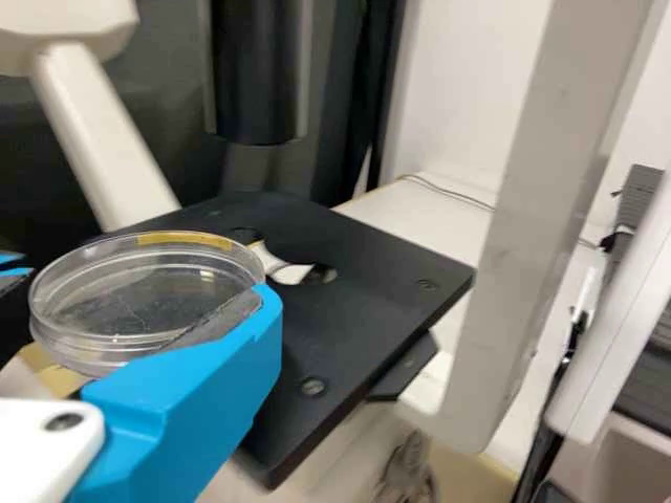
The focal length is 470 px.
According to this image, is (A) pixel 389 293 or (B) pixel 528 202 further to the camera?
(A) pixel 389 293

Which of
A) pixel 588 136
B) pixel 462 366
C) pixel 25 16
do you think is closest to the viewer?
pixel 588 136

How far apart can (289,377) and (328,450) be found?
5.7 cm

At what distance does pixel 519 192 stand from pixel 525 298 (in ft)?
0.116

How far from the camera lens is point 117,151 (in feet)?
1.037

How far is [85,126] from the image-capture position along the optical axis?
0.307 m

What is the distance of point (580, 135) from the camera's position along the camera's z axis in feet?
0.422

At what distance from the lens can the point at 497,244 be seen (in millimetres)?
153

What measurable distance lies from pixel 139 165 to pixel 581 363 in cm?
28.8

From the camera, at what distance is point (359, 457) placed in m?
0.231

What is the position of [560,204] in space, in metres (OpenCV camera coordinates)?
(0.065, -0.013, 0.138)

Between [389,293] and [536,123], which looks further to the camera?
[389,293]

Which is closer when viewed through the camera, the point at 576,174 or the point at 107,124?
the point at 576,174

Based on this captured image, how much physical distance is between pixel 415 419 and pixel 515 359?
56 mm

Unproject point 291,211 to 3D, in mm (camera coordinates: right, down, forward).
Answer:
(-29, -27, 316)

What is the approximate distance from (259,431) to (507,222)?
111mm

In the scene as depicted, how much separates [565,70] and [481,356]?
0.098 meters

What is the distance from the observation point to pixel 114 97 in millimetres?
329

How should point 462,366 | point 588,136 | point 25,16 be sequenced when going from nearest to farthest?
point 588,136, point 462,366, point 25,16

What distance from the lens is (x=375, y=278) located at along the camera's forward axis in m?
0.250

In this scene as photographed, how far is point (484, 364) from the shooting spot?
0.563 ft

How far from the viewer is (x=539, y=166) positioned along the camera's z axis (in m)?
0.137

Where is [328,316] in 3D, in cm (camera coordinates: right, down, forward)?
(-0.3, 3.1, 22.3)
